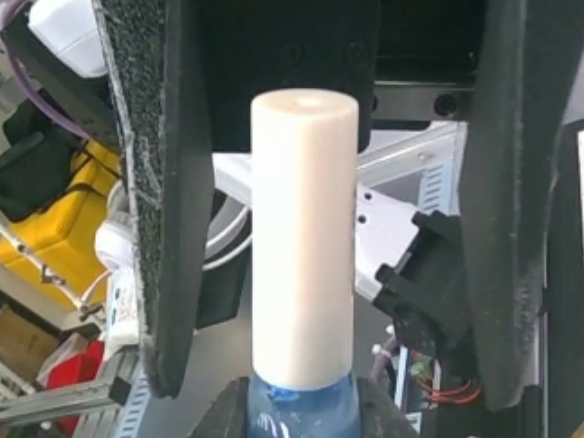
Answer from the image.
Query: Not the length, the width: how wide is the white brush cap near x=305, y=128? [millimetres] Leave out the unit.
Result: 15
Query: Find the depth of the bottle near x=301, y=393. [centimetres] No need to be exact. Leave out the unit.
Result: 11
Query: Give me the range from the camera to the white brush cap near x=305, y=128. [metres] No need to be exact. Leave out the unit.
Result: 0.10
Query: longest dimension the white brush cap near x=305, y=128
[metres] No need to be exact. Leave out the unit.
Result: 0.05
